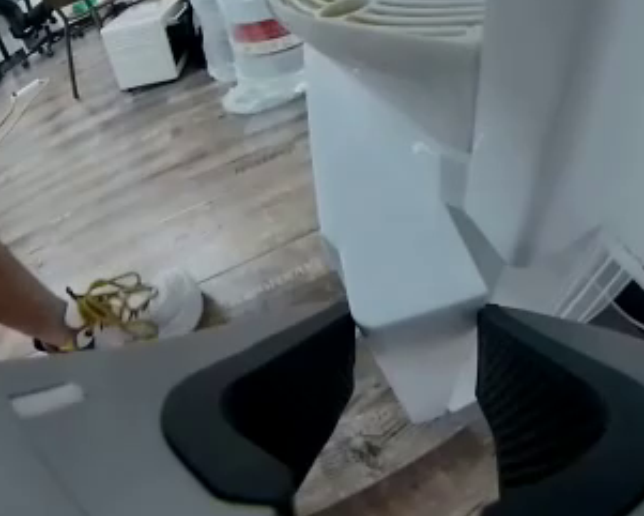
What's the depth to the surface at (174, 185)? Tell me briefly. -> 78.0 cm, roughly.
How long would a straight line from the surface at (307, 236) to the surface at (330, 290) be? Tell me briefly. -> Close to 12.0 cm.
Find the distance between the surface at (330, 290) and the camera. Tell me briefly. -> 53.5 cm or so.
